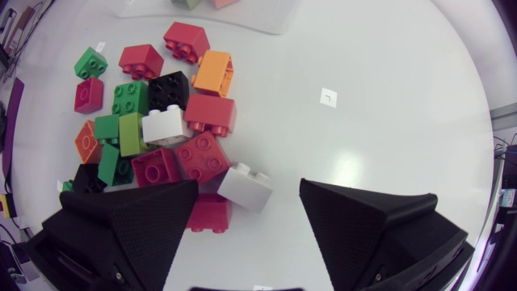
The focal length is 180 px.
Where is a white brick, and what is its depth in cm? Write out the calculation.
Pixel: (245, 187)
Edge pixels: (224, 176), (268, 198)
Size in pixels = √((268 - 224)² + (198 - 176)²) = 49 px
Actual size ≈ 3.2 cm
Depth = focal length · actual size / size in pixels = 180 · 3.2 / 49 = 11.8 cm
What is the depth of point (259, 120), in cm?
15.0
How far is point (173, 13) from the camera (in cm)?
16.0
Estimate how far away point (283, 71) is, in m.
0.15
